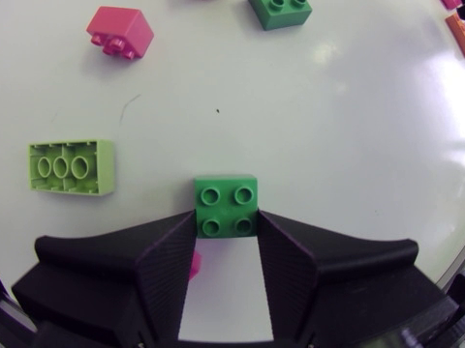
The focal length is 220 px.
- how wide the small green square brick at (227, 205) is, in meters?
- Side to side, the width of the small green square brick at (227, 205) is about 0.031 m.
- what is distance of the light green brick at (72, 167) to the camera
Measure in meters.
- The distance from the camera to the light green brick at (72, 167) is 0.105 m.
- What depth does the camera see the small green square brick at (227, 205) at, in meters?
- The small green square brick at (227, 205) appears at a camera distance of 0.107 m.
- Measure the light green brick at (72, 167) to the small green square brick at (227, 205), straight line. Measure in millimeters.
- A string stretched from the light green brick at (72, 167) to the small green square brick at (227, 205) would measure 91 mm.
